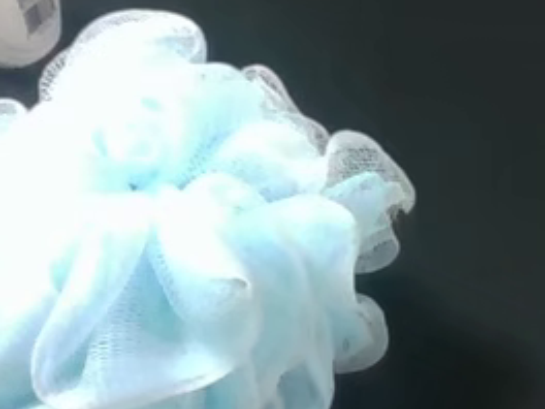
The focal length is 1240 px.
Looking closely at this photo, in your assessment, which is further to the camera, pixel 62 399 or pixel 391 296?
pixel 391 296

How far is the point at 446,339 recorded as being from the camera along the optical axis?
17.23 inches

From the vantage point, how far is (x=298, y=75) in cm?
52.9

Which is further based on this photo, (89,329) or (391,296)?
(391,296)

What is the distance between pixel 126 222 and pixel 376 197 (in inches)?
3.17

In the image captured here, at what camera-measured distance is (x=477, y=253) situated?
464 millimetres

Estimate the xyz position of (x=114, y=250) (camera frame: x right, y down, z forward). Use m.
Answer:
(-0.039, 0.012, 0.318)

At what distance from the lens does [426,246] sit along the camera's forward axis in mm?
467

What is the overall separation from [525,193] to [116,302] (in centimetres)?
21.7

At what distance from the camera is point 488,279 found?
0.46m

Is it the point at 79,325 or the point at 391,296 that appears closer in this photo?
the point at 79,325

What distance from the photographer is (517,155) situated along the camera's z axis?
496 mm

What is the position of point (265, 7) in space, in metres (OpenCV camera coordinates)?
(-0.003, -0.088, 0.559)

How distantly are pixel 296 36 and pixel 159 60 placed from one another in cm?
18.1

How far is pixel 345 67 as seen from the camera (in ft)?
1.75

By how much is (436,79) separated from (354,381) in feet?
0.51

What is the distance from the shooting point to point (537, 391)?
1.386ft

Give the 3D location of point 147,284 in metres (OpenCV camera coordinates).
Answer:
(-0.031, 0.020, 0.320)

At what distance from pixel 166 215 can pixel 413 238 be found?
165 mm

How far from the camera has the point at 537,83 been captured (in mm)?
524

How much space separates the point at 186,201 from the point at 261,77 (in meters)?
0.07
